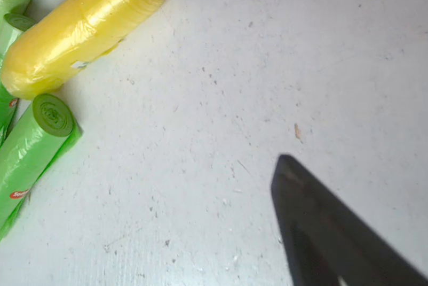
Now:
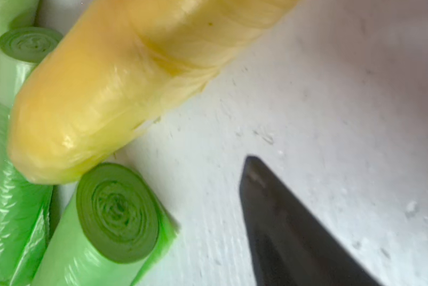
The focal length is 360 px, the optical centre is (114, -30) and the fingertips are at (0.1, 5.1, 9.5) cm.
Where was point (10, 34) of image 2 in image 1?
[10, 15]
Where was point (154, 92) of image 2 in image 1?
[87, 44]
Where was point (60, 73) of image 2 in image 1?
[41, 31]
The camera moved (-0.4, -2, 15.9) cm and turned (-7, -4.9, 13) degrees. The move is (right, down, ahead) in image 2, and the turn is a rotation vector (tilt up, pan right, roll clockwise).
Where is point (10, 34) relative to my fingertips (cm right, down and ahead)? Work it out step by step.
Match in image 1: (10, 15)
Lens distortion: small
Corrected for the turn = (10, 15) rotated by (7, 4.9, -13) degrees = (51, -11)
Shift in y = -11 - 34 = -45 px
Pixels from centre = -11 - (-30) = 19 px
Depth = (focal length · move down - pixels from centre · move ahead) / shift = (360 · (-2) - 19 · 15.9) / (-45) = (-720 - 302.1) / (-45) = -1022.1 / (-45) = 22.7 cm
Right of the camera ≈ -6.5 cm
Down from the camera ≈ 3.7 cm
From the fingertips = (right, down, depth) - fingertips = (-6.5, 3.7, 22.7) - (0.1, 5.1, 9.5) = (-6.6, -1.4, 13.2) cm
Between the fingers? no
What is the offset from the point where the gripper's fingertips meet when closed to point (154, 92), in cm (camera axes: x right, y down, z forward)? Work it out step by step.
Match in image 1: (87, 44)
Lens distortion: small
Corrected for the turn = (87, 44) rotated by (7, 4.9, -13) degrees = (130, 0)
Shift in y = 0 - 92 = -92 px
Pixels from centre = 0 - (-30) = 30 px
Depth = (focal length · move down - pixels from centre · move ahead) / shift = (360 · (-2) - 30 · 15.9) / (-92) = (-720 - 477) / (-92) = -1197 / (-92) = 13.0 cm
Right of the camera ≈ 1.5 cm
Down from the camera ≈ 4.1 cm
From the fingertips = (right, down, depth) - fingertips = (1.5, 4.1, 13.0) - (0.1, 5.1, 9.5) = (1.4, -1.0, 3.5) cm
Between the fingers? no
